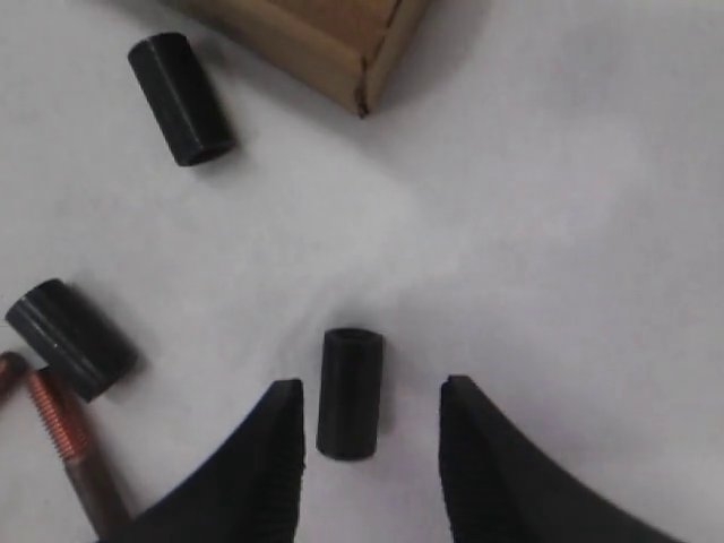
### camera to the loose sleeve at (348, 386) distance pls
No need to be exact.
The distance between the lens and the loose sleeve at (348, 386) is 16 cm.

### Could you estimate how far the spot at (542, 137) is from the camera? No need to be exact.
Seen from the camera, the spot at (542, 137) lies at a depth of 17 cm.

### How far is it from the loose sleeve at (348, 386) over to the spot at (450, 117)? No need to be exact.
The actual distance between the loose sleeve at (348, 386) and the spot at (450, 117) is close to 9 cm.

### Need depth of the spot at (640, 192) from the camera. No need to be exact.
Seen from the camera, the spot at (640, 192) lies at a depth of 17 cm.

